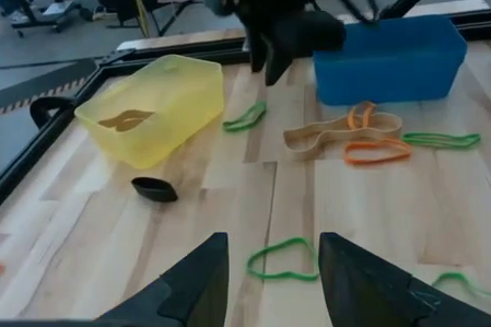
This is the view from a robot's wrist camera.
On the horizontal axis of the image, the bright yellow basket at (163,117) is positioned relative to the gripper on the left.
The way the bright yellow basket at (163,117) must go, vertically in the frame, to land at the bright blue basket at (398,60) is up.
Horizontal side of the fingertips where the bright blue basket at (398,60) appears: right
